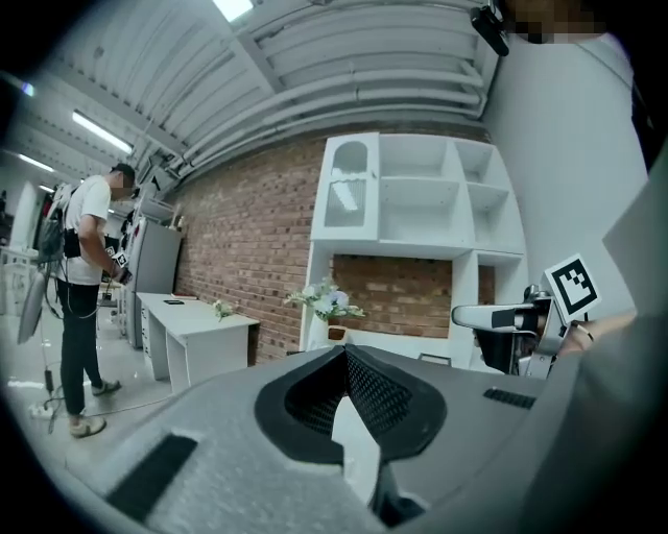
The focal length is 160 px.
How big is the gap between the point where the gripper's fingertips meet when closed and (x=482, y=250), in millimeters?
703

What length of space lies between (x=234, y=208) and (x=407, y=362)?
1758mm

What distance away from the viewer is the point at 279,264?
108.2cm

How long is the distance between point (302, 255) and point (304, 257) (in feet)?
0.074

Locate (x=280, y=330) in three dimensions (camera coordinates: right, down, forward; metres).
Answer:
(-0.391, 0.434, 1.003)

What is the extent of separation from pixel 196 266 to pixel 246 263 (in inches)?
33.10

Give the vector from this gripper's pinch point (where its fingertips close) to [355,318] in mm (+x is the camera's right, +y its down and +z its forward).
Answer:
(97, 247, 775)

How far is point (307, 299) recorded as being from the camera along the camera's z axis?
0.528 meters

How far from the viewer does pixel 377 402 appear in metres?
0.067

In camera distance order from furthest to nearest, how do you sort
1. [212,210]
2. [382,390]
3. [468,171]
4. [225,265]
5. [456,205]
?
[212,210], [225,265], [468,171], [456,205], [382,390]

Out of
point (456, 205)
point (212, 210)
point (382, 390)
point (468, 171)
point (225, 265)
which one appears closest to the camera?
point (382, 390)

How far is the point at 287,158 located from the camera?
1254 mm

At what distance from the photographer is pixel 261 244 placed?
1155mm

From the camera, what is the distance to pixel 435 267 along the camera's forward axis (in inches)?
31.68

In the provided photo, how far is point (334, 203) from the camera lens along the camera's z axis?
69.1cm

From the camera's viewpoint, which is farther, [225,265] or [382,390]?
[225,265]

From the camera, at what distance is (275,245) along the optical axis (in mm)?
1118

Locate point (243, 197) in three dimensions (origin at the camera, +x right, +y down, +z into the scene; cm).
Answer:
(-90.2, -67.2, 131.7)

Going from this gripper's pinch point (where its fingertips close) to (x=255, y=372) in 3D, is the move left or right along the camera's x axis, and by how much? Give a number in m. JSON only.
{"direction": "left", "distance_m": 0.051}

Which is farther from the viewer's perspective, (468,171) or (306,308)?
(468,171)

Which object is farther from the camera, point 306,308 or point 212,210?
point 212,210

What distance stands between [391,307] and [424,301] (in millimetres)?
183

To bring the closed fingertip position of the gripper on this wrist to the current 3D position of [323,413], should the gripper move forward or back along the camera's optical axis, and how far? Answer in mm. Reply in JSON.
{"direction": "back", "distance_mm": 36}

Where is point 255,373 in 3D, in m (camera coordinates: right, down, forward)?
(-0.042, 0.055, 0.067)

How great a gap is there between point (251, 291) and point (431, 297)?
123.1 cm

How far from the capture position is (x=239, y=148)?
57.76 inches

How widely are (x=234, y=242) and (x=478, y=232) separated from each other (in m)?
1.795
